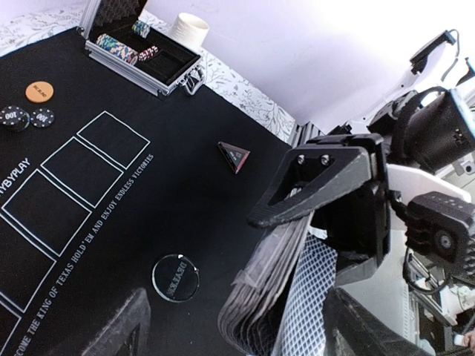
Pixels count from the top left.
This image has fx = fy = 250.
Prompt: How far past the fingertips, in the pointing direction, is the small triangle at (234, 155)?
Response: roughly 37.6 cm

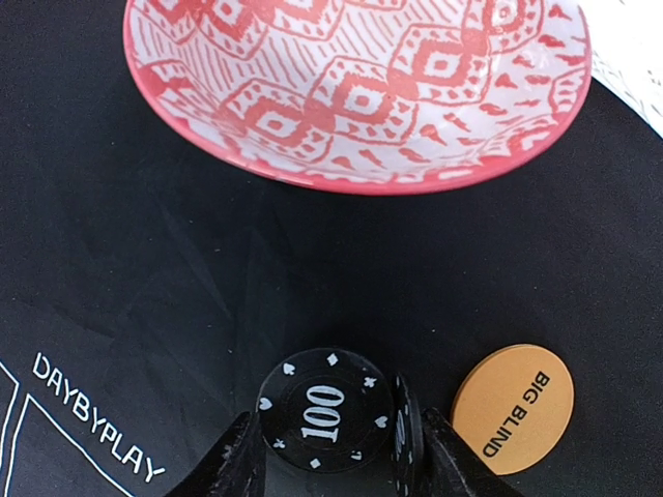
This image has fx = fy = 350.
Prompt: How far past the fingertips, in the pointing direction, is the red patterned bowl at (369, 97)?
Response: roughly 5.5 cm

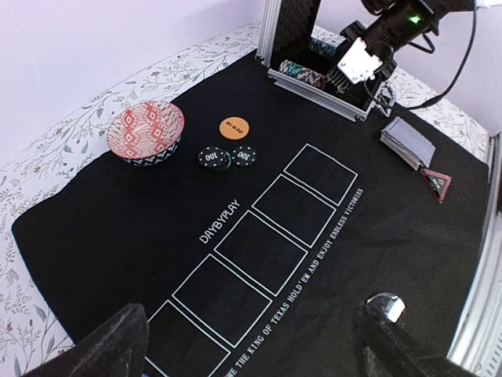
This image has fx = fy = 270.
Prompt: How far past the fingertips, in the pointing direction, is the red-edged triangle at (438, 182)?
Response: roughly 28.9 cm

